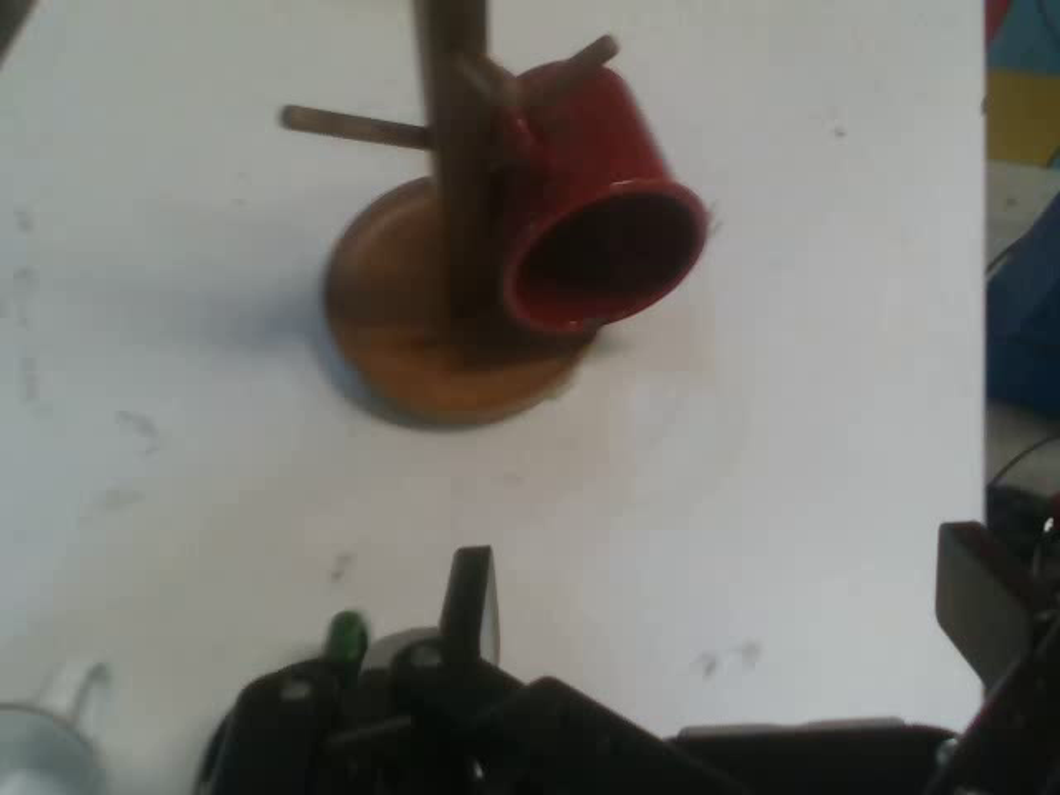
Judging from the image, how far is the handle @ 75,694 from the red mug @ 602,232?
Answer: approx. 32.8 centimetres
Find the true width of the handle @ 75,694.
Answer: approx. 2.7 centimetres
